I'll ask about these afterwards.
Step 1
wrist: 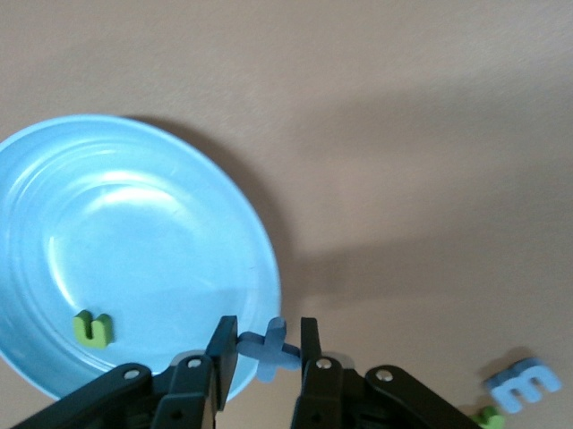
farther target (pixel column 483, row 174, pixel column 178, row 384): pixel column 483, row 174
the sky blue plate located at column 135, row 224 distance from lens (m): 0.215
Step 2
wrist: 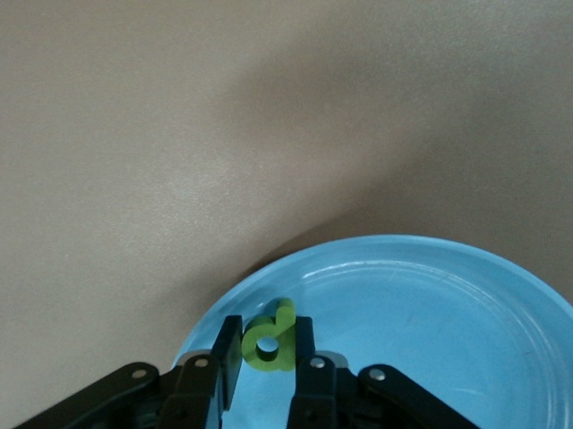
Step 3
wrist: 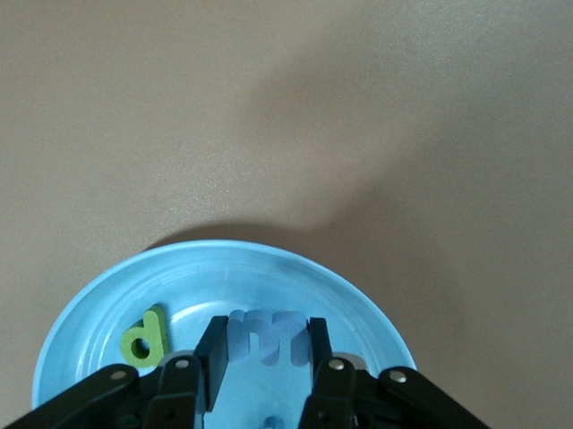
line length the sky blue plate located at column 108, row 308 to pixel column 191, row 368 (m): 0.089
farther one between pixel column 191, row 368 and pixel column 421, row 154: pixel column 421, row 154
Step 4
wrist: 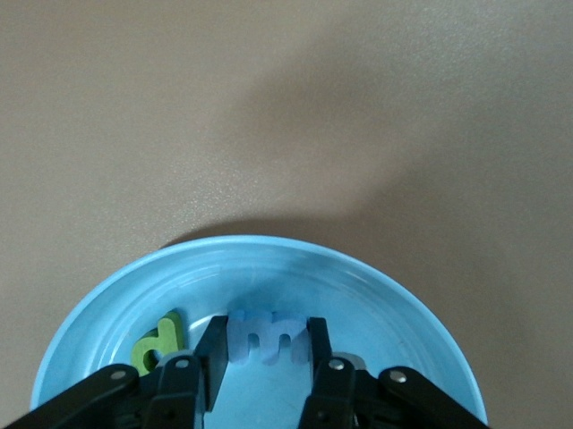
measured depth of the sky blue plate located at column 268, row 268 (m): 0.152
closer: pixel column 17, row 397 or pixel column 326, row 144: pixel column 326, row 144
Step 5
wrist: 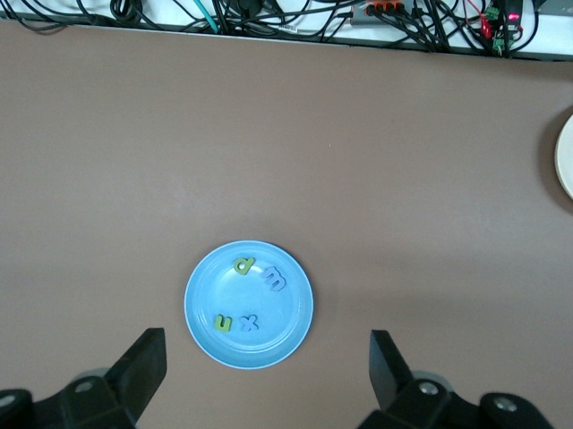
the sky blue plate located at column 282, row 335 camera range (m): 0.550
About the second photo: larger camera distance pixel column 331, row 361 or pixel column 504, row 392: pixel column 504, row 392
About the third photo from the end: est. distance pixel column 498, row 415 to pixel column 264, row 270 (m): 0.160
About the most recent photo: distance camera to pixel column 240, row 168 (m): 0.566
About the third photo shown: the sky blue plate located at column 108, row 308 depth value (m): 0.179
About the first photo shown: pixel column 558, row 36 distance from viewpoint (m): 0.172
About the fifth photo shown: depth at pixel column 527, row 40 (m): 0.564
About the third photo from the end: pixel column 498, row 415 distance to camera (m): 0.198
